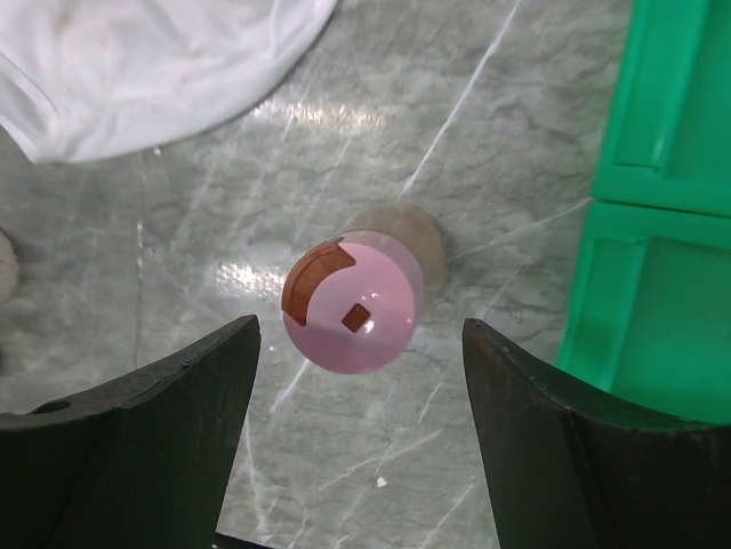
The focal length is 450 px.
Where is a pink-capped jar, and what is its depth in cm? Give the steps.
Pixel: (356, 296)
Edge pixels: (330, 240), (409, 341)
Size in the image = sqrt((409 - 330)**2 + (341 - 240)**2) = 128 px
Real size ~ 4.3 cm
Depth = focal length * real size / size in the image = 450 * 4.3 / 128 = 15.1 cm
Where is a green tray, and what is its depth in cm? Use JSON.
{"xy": [648, 332], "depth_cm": 23.5}
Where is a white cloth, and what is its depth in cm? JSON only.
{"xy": [105, 79], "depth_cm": 24.8}
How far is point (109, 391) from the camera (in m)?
0.085
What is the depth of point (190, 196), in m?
0.268
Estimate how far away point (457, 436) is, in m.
0.268
